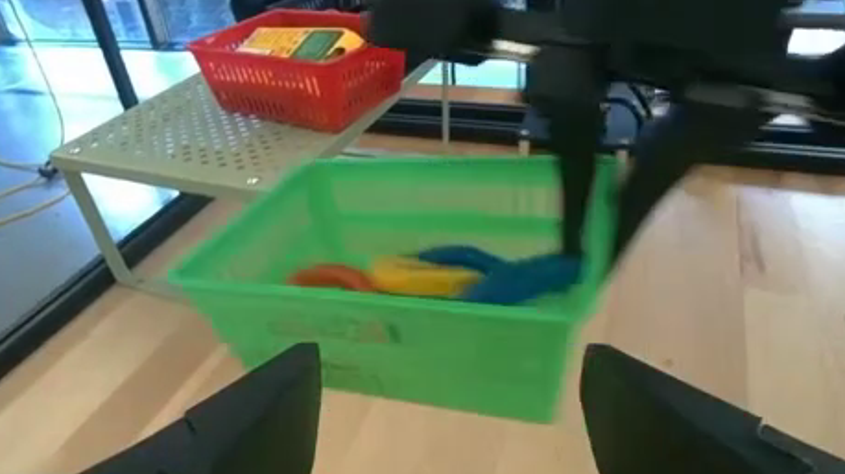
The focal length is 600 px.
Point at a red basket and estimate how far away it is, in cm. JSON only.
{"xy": [312, 94], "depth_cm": 43.3}
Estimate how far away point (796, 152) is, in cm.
60.7
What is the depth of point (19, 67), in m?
3.991
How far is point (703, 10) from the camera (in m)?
0.170
